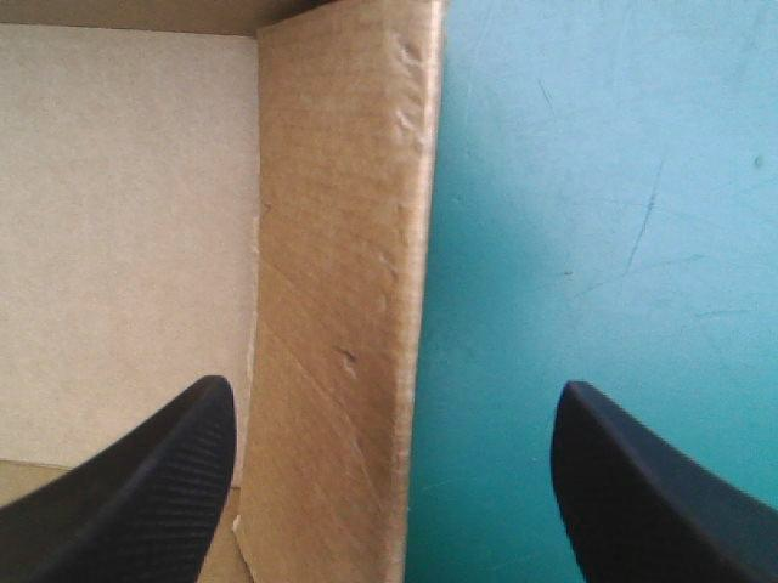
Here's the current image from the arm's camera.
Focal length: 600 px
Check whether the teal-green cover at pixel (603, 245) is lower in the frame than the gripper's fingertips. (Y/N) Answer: N
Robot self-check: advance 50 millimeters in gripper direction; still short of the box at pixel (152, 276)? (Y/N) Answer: Y
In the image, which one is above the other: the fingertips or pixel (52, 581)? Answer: the fingertips
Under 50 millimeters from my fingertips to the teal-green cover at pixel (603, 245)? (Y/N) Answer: N
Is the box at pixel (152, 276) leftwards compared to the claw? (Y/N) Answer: Y
